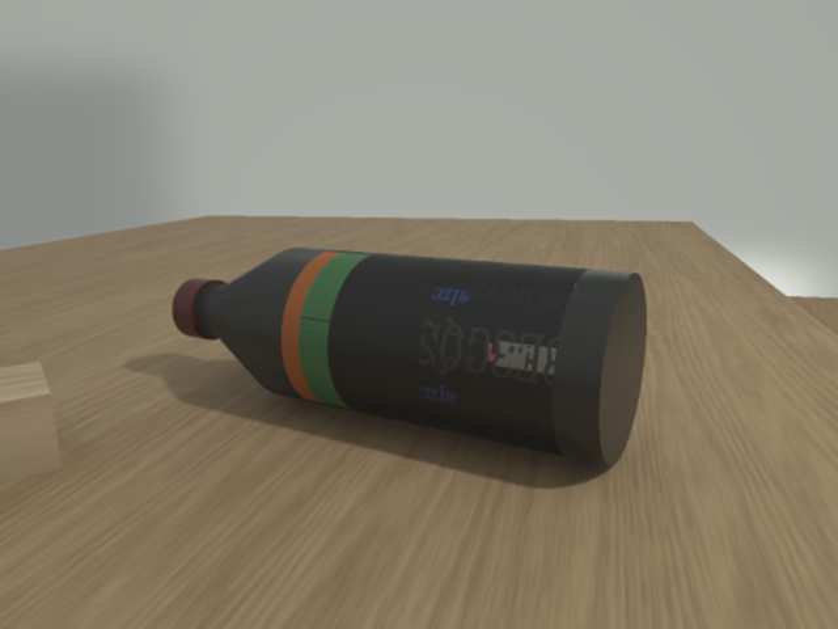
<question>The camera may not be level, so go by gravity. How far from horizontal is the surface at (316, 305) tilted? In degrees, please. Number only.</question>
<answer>60</answer>
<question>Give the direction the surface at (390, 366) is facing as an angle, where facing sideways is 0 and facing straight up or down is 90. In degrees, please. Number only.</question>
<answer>2</answer>
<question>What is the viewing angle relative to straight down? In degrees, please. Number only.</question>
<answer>76</answer>
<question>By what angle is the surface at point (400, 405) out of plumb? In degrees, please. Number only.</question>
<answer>31</answer>
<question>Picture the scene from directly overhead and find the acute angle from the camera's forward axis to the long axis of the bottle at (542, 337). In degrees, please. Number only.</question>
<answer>60</answer>
